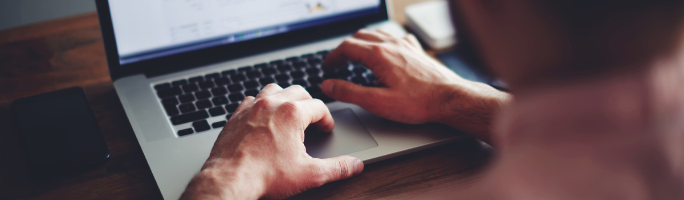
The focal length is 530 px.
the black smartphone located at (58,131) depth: 53.5cm
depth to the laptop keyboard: 62.7cm
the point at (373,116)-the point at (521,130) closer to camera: the point at (521,130)
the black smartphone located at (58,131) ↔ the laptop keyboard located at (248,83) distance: 20.4cm
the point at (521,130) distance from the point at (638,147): 7.2cm
